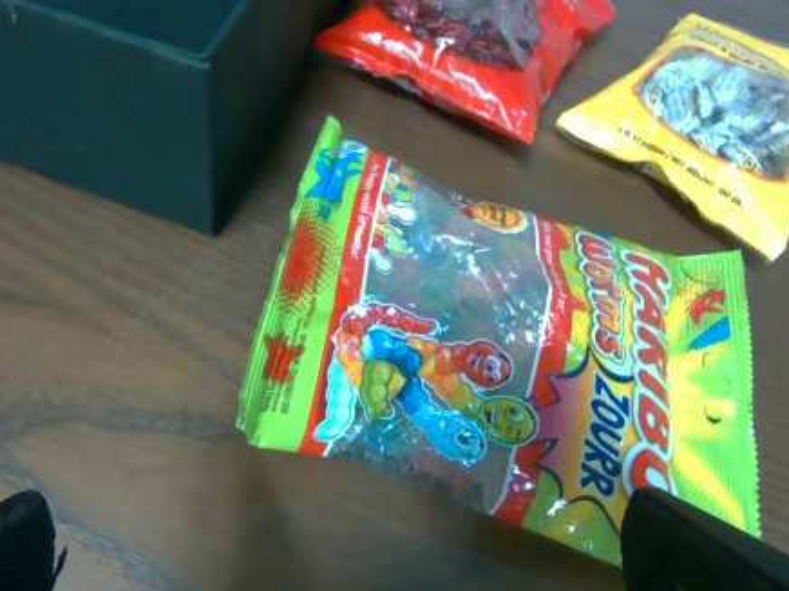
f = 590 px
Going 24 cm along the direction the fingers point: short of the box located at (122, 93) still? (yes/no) No
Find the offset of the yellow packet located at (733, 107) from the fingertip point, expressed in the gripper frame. Right by 19.4 cm, then up by 4.9 cm, then forward by 22.7 cm
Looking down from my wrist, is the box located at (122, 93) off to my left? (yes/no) Yes
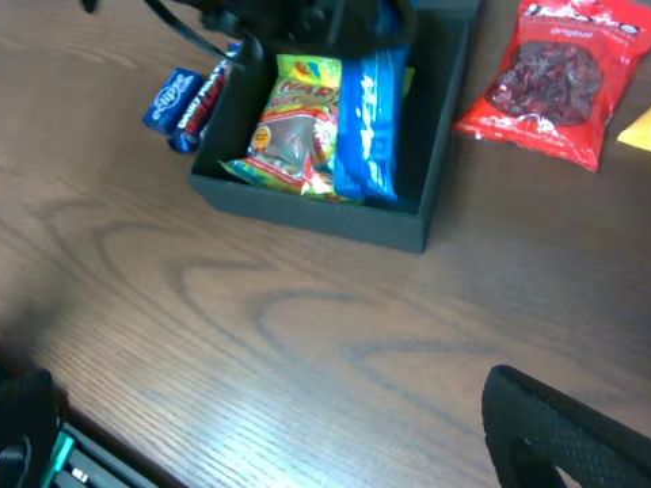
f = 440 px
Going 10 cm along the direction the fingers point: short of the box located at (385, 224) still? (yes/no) Yes
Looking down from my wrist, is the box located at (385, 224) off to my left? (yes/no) No
